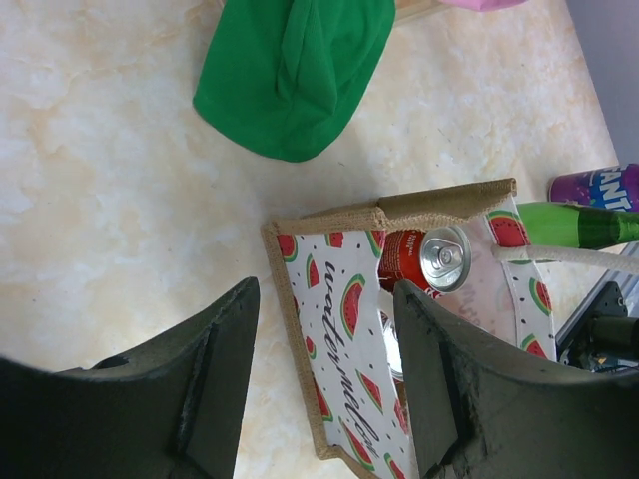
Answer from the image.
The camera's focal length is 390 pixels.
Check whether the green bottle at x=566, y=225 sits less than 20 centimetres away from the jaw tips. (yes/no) No
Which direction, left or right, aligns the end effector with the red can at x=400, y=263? Pretty sure it's right.
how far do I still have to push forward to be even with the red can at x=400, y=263 9.0 centimetres or so.
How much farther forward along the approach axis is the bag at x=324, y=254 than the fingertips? 8.5 centimetres along the approach axis.
